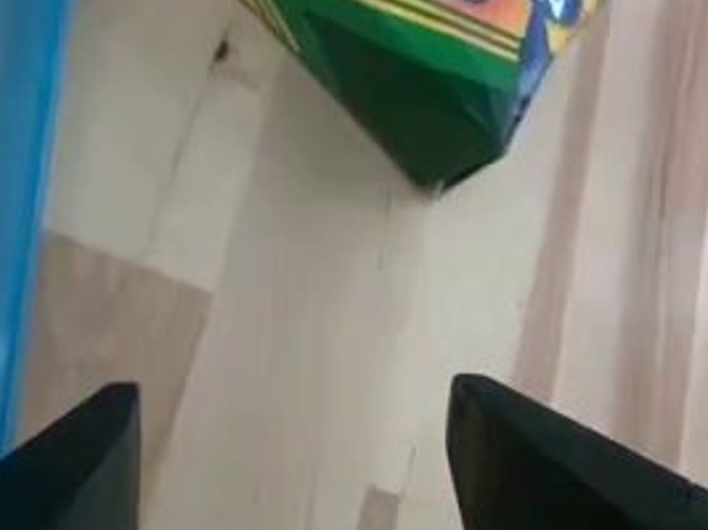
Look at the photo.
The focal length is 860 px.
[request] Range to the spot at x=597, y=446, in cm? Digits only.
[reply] 8.8
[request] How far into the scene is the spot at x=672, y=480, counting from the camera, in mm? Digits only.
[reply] 81
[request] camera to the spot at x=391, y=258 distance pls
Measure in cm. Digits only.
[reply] 19.6
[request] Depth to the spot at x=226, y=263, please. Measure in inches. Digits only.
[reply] 6.8
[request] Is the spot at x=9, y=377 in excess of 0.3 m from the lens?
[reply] No.
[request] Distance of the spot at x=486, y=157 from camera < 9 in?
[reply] Yes.
